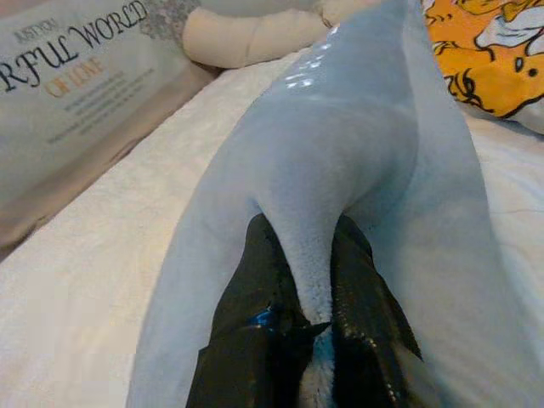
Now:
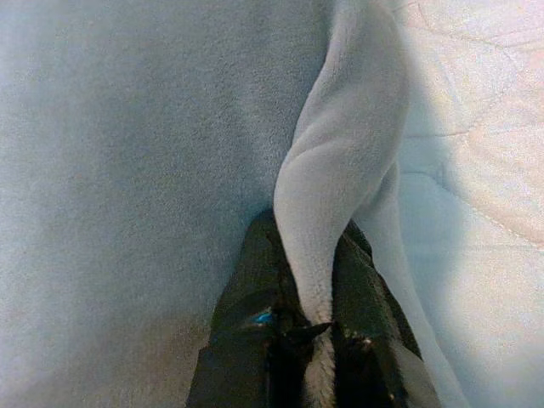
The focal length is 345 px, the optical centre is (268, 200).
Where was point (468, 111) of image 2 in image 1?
hidden
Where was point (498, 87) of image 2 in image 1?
hidden
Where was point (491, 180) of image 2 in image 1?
hidden
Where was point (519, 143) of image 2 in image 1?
hidden
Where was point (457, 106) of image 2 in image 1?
hidden
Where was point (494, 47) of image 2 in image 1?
hidden
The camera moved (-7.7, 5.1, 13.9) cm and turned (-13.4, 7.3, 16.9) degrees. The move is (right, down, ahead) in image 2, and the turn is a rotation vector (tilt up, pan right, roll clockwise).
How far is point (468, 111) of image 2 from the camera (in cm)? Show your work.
In image 1: hidden, so can't triangulate
Depth ≈ 18.9 cm
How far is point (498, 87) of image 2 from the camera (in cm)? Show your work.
In image 1: hidden, so can't triangulate
Depth ≈ 18.7 cm
